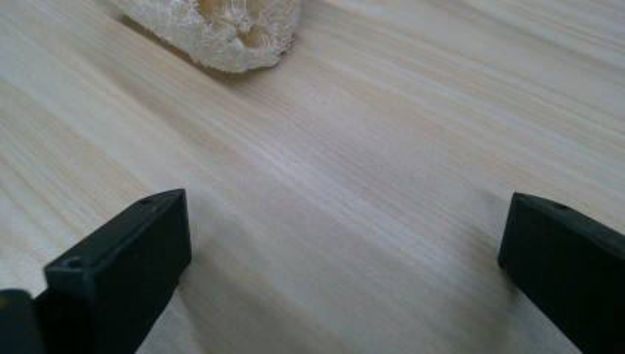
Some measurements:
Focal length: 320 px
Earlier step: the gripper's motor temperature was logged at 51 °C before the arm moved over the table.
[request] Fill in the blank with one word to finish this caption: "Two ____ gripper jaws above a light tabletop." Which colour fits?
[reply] Black
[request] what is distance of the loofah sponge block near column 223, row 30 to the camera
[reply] 10.3 centimetres.
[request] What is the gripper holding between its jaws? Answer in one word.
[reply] Nothing
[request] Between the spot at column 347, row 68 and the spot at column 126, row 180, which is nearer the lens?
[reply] The spot at column 126, row 180.
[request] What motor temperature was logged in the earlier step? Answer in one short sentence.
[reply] The motor temperature was logged at 51 °C.
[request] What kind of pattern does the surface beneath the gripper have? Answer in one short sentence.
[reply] It has a pale wood-grain pattern with streaky lines.
